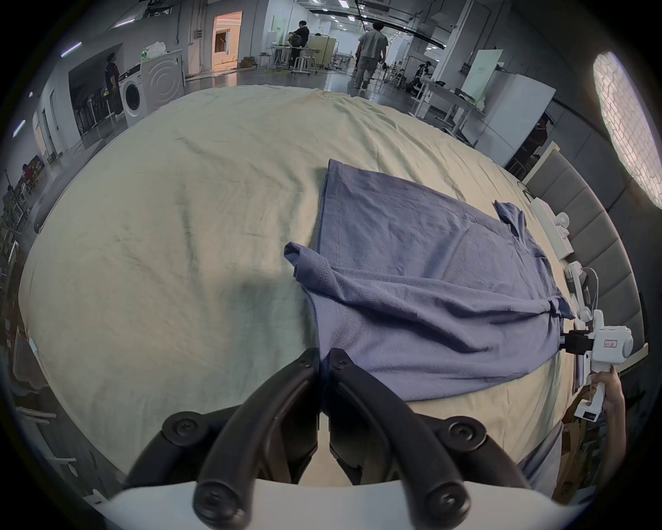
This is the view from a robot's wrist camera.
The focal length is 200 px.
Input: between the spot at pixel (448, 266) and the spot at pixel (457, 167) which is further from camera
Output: the spot at pixel (457, 167)
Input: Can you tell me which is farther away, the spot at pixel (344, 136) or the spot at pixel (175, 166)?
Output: the spot at pixel (344, 136)
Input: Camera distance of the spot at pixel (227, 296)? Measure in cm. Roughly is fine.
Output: roughly 16 centimetres
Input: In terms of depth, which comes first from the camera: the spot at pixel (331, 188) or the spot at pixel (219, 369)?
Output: the spot at pixel (219, 369)
